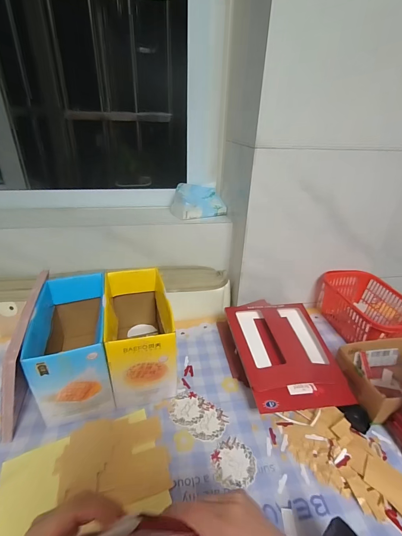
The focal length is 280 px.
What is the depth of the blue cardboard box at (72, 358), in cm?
52.4
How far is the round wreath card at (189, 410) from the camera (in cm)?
49.8
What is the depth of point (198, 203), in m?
0.70
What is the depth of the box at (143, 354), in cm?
55.0
